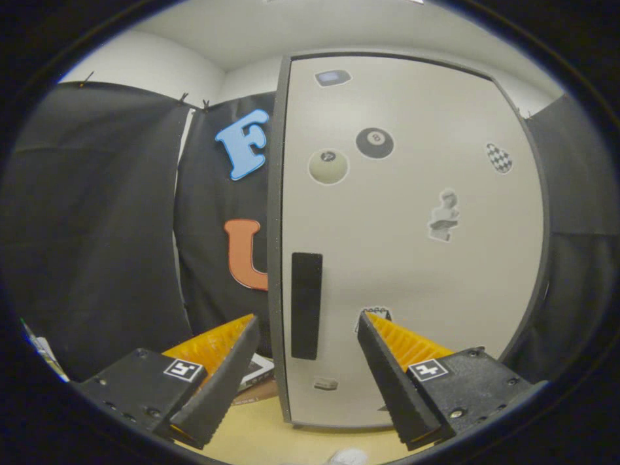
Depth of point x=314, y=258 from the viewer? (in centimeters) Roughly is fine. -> Somewhere near 24 cm.
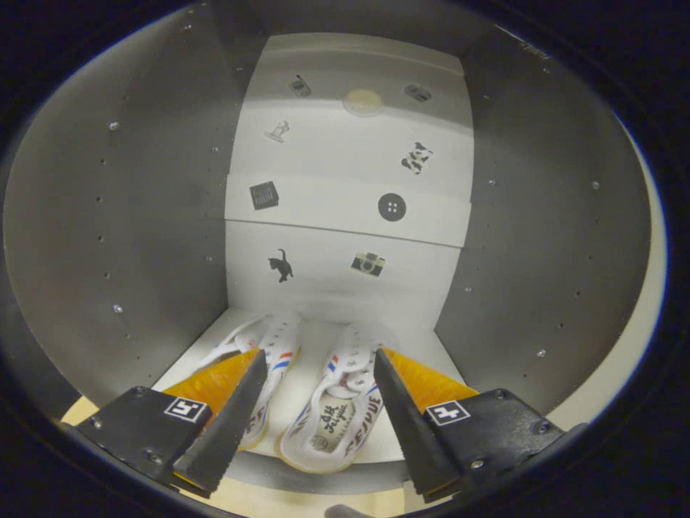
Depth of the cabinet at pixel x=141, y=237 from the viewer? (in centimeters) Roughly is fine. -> Somewhere near 14 cm.
